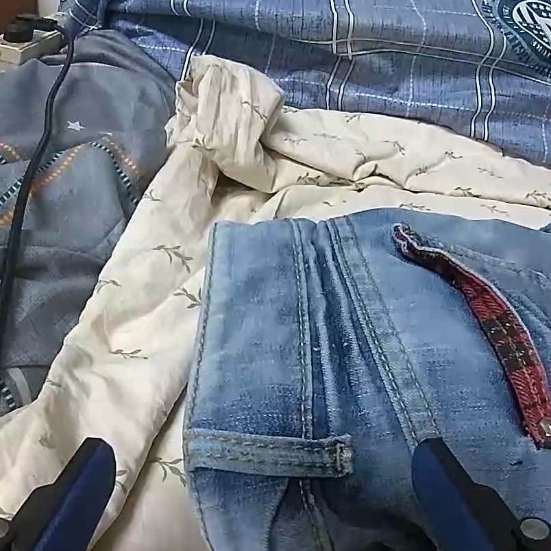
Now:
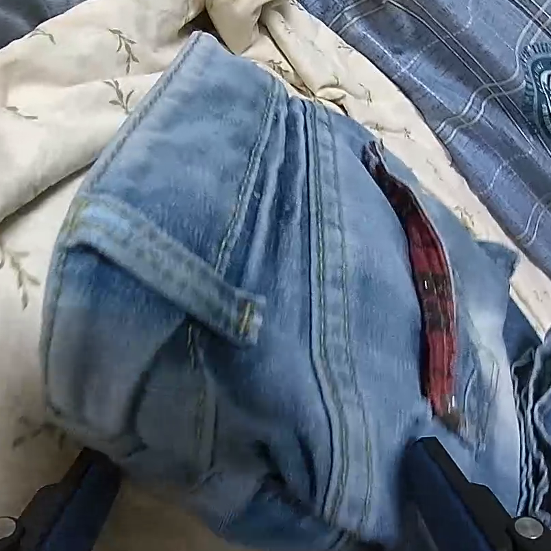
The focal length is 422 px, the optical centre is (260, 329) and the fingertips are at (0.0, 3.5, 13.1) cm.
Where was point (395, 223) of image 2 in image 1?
[444, 291]
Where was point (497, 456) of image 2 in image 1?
out of view
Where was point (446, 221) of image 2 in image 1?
[506, 238]
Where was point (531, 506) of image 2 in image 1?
out of view
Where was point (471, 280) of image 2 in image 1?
out of view
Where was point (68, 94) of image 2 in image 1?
[153, 320]
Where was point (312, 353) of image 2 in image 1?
[411, 451]
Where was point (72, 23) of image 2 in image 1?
[123, 262]
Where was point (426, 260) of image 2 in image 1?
[486, 307]
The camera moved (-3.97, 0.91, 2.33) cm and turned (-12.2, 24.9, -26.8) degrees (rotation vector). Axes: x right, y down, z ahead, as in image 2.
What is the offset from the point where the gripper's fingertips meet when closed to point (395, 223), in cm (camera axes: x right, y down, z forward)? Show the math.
Same point in image 1: (444, 291)
Lens distortion: noticeable, but triangulation still works here
Without the rotation = (444, 291) rotated by (12.2, -24.9, 26.8) degrees = (275, 249)
Parallax in x = 275 - 395 = -120 px
Pixels from centre = 275 - 260 = 15 px
Depth = (focal length · move right - pixels from centre · move ahead) / parallax = (422 · (-3.97) - 15 · 2.33) / (-120) = (-1675.34 - 34.95) / (-120) = -1710.29 / (-120) = 14.3 cm
Right of the camera ≈ 4.8 cm
Down from the camera ≈ -3.8 cm
Offset = (right, down, depth) - fingertips = (4.8, -3.8, 14.3) - (0.0, 3.5, 13.1) = (4.8, -7.3, 1.2) cm
Would the fingertips close on that exact spot? no
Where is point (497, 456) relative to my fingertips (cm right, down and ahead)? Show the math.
Same point in image 1: out of view, so can't triangulate
Depth ≈ 19.0 cm
Right of the camera ≈ 12.5 cm
Down from the camera ≈ 6.7 cm
Offset = (right, down, depth) - fingertips = (12.5, 6.7, 19.0) - (0.0, 3.5, 13.1) = (12.5, 3.2, 5.9) cm
Would the fingertips close on that exact spot? no
